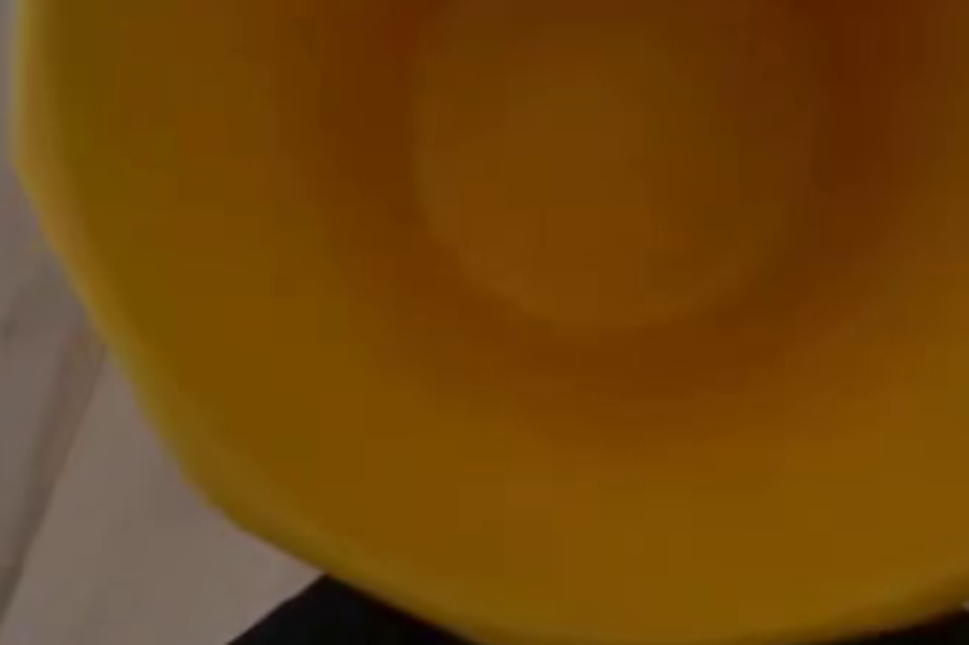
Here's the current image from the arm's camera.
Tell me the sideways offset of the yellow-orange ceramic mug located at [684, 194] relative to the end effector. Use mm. 12 mm right, approximately.
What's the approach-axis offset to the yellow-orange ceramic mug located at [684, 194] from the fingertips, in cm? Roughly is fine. 2 cm.
